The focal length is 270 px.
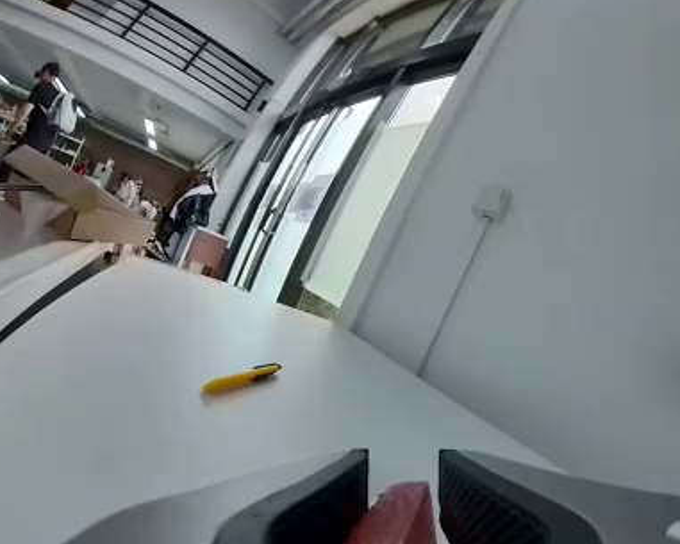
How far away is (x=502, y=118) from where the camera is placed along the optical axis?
74.4 centimetres

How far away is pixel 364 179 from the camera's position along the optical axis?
1772mm

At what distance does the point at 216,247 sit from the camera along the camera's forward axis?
325.1 centimetres

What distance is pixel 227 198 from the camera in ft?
13.232

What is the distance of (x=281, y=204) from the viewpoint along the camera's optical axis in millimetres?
2523

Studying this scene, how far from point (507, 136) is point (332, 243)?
1211 mm

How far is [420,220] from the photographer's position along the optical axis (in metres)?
0.831

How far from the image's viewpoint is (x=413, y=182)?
900mm

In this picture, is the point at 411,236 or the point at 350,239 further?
the point at 350,239

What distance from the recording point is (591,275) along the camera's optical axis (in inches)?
16.25

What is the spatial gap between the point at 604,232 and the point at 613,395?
35.3 centimetres

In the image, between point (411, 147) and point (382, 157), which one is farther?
point (382, 157)

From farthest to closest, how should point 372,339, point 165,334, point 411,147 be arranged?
point 411,147 > point 372,339 > point 165,334

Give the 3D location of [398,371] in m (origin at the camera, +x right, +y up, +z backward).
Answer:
(0.121, -0.212, -0.535)

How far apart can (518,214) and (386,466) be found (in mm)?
663

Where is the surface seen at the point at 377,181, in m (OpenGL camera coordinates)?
(0.216, 0.566, -1.657)

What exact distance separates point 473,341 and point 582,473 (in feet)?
1.224

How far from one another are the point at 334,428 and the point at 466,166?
2.742 feet

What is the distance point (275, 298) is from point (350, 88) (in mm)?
2047

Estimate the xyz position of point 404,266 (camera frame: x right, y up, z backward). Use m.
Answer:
(0.193, 0.020, -0.809)

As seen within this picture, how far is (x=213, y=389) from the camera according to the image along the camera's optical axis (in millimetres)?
208

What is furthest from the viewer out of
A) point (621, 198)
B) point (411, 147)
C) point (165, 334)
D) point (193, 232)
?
point (193, 232)

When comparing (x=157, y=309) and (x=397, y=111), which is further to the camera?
(x=397, y=111)
